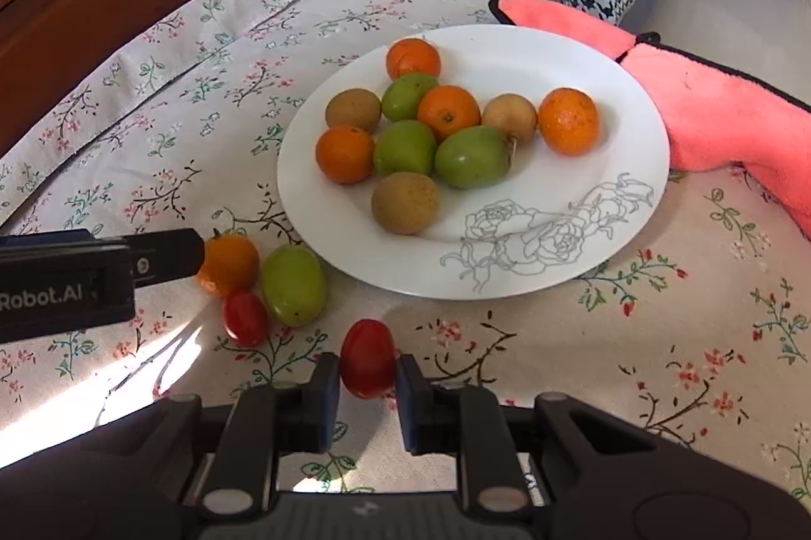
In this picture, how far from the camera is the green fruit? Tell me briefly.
Close to 7.4 inches.

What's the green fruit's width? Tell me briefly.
Around 1.1 inches, I'd say.

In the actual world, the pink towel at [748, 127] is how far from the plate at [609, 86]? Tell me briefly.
approx 3.3 inches

